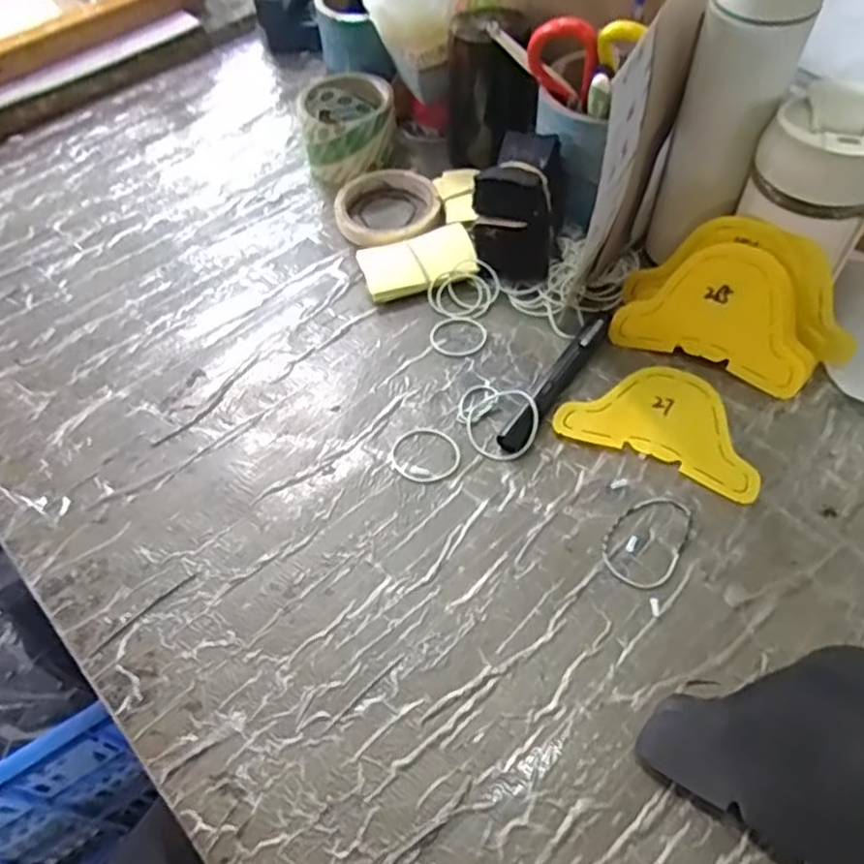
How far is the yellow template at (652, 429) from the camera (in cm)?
49.9
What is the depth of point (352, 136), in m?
0.642
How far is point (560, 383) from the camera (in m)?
0.508
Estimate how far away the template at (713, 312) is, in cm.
50.6
